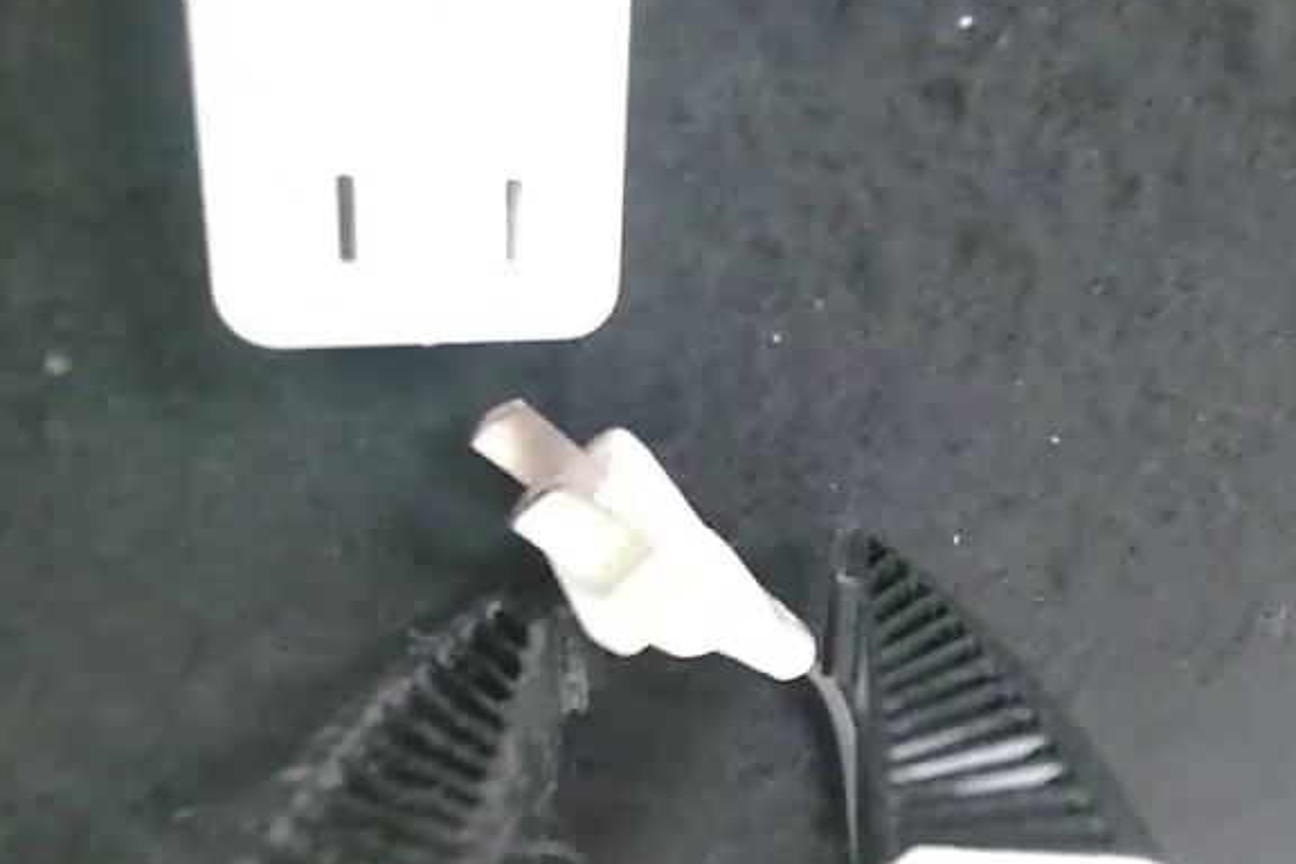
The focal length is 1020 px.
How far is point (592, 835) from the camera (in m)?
0.135
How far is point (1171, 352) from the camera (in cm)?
14.6
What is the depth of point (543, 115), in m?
0.078
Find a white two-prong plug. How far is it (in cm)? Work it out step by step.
Location: (649, 579)
Edge pixels: (574, 607), (689, 506)
Span in pixels = √((689 - 574)² + (607 - 506)²) = 153 px
Real span ≈ 1.6 cm
Depth = focal length × real span / span in pixels = 1020 × 1.6 / 153 = 10.7 cm
